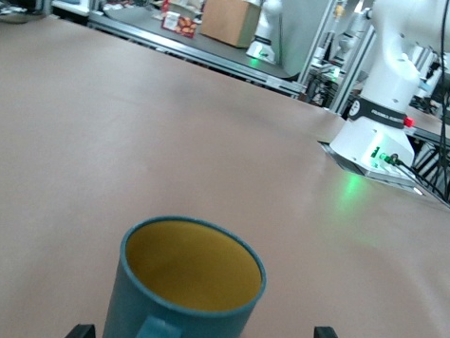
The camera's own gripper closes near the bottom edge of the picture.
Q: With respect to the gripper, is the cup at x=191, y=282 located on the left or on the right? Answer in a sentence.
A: To grasp the cup at x=191, y=282, the jaws have to slide left.
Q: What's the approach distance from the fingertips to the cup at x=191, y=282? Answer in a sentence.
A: Along the tool axis, the cup at x=191, y=282 sits beyond the tool tip by 2.8 in.
